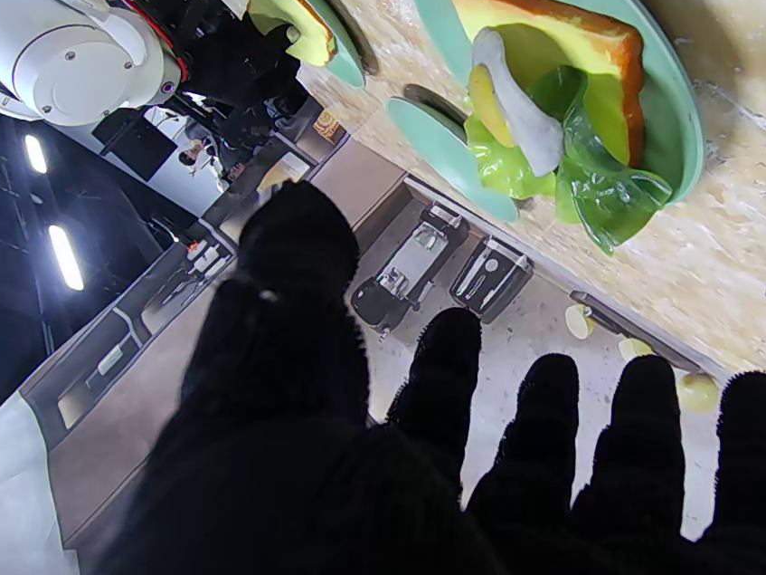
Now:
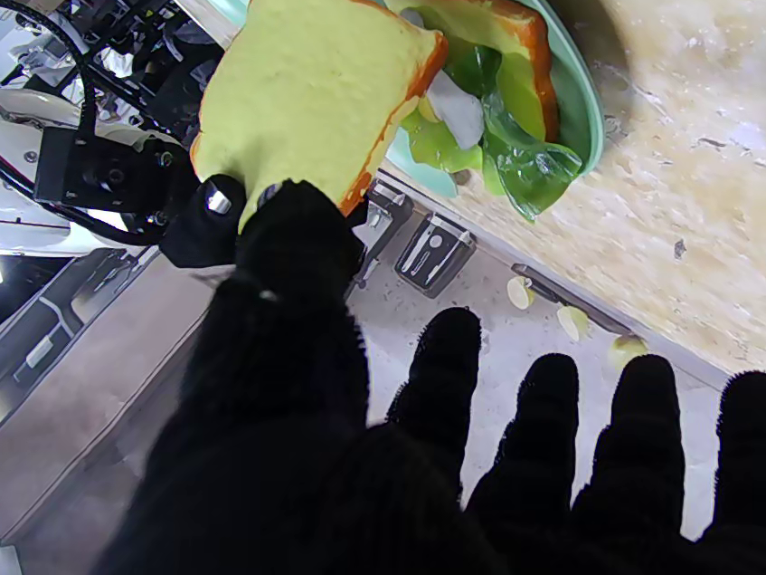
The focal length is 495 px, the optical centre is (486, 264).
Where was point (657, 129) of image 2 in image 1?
[763, 155]
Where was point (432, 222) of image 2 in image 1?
[488, 245]
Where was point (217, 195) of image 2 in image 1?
hidden
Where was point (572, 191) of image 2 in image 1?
[653, 221]
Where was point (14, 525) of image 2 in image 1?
[78, 529]
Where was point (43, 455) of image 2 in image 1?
[107, 461]
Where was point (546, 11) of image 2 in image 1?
[649, 23]
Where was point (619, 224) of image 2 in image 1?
[702, 256]
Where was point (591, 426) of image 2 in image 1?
hidden
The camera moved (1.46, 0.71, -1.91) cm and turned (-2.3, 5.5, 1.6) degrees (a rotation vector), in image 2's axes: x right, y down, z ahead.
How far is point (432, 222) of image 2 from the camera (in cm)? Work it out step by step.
Match in image 1: (488, 245)
Lens distortion: small
With the camera's turn undone = (488, 245) rotated by (2.3, -5.5, -1.6) degrees = (439, 226)
Parallax in x = 439 - 432 = 7 px, too small to triangulate
Depth by eye ≈ 74.4 cm
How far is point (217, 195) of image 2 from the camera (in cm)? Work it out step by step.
Match in image 1: hidden, so can't triangulate
Depth by eye ≈ 24.2 cm
